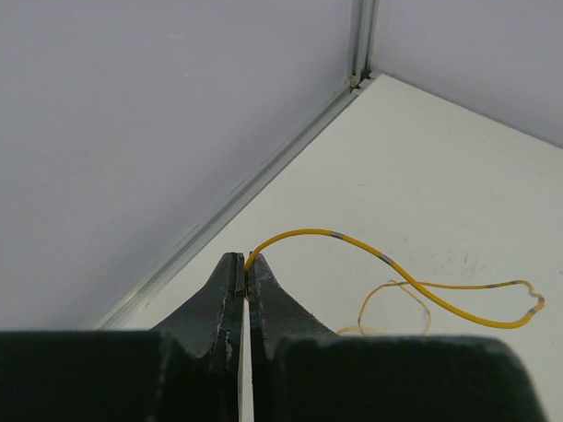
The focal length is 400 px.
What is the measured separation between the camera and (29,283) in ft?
1.36

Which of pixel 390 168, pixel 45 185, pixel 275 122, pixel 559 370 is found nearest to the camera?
pixel 45 185

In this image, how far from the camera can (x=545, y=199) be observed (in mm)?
529

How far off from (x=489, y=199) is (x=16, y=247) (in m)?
0.56

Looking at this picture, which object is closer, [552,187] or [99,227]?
[99,227]

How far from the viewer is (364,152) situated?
60.5 cm

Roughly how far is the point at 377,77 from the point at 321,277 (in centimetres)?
38.7

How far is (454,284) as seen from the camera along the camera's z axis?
1.570 ft

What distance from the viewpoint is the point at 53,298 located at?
0.46m

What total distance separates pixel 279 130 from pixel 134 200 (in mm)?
271

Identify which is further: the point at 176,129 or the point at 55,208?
the point at 176,129

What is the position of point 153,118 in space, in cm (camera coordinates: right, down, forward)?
(-14.4, -10.3, 43.8)

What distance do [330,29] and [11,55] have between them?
45.4 cm

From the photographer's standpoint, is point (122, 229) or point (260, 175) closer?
point (122, 229)

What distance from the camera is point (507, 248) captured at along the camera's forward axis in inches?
19.56

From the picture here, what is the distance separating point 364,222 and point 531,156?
0.824 feet

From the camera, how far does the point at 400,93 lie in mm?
668

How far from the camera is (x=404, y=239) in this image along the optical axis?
1.701ft

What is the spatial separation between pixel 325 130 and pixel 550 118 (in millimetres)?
306

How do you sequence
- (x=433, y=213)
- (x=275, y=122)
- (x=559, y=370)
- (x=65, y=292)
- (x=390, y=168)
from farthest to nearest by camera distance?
(x=275, y=122)
(x=390, y=168)
(x=433, y=213)
(x=65, y=292)
(x=559, y=370)

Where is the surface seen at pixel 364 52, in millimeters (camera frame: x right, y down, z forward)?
(139, -268, 686)

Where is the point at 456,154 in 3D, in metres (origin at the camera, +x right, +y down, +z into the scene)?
(0.247, -0.080, 0.584)

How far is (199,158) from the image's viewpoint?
0.54 m
